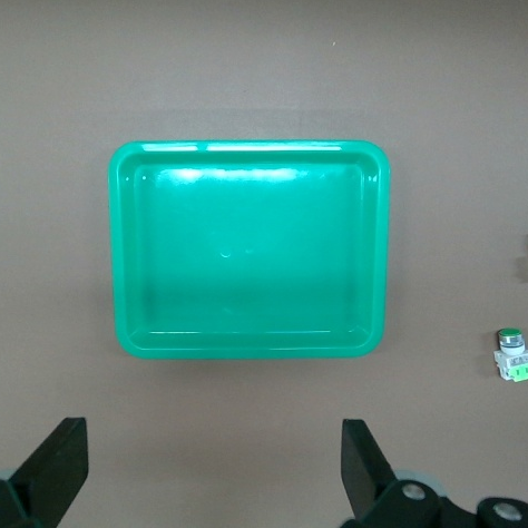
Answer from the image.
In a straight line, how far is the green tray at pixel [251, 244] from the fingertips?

39.4 cm.

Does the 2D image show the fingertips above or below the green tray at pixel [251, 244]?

Below.

